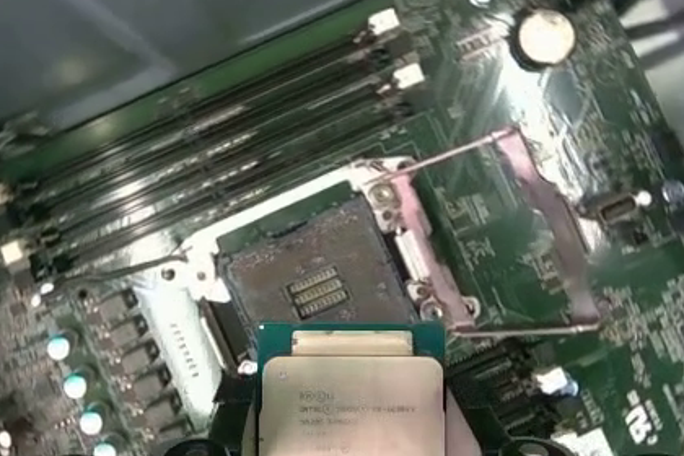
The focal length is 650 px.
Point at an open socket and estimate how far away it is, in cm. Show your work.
Pixel: (316, 282)
Endpoints: (235, 311), (390, 247)
Span in the image = √((390 − 235)² + (311 − 247)²) = 168 px
Actual span ≈ 6.0 cm
Depth = focal length × actual span / span in the image = 650 × 6.0 / 168 = 23.2 cm
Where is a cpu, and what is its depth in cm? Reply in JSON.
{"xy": [349, 429], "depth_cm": 15.0}
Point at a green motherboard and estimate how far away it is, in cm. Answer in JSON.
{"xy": [561, 132], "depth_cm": 23.8}
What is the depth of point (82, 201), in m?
0.23
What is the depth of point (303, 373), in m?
0.15
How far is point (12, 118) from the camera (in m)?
0.21
